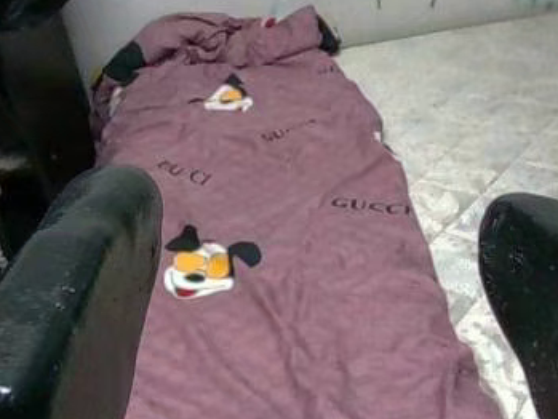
does the point at x=136, y=181 exceed 2 in in distance from the camera
Yes.
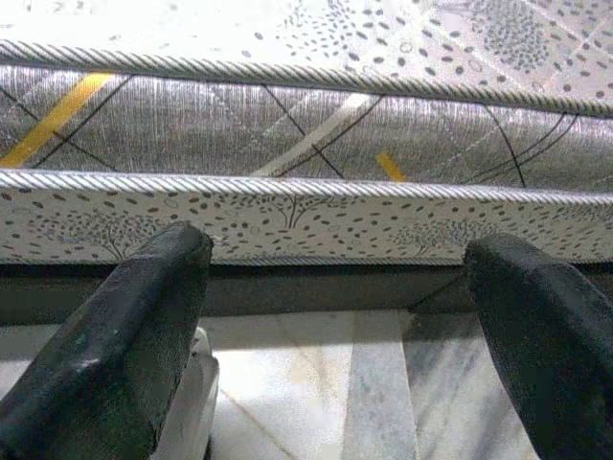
does the mattress seen at x=315, y=126 exceed 6 in in distance from the camera
Yes.
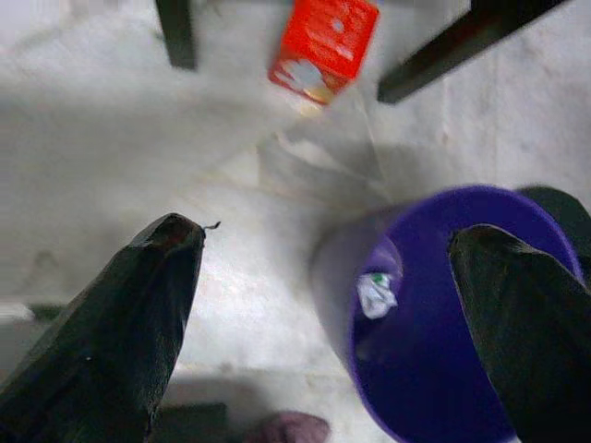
does the crumpled white scrap seen at x=374, y=293 exceed 12 in in distance from the camera
Yes.
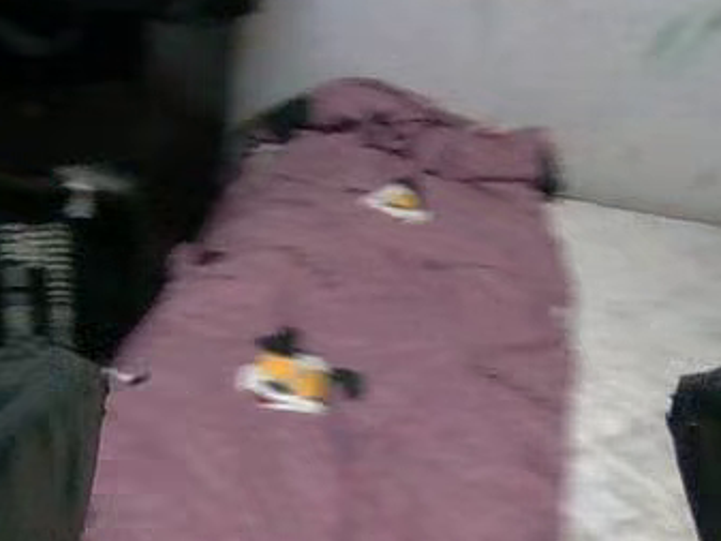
does the blanket seen at x=324, y=488 exceed 10 in in distance from the camera
Yes.
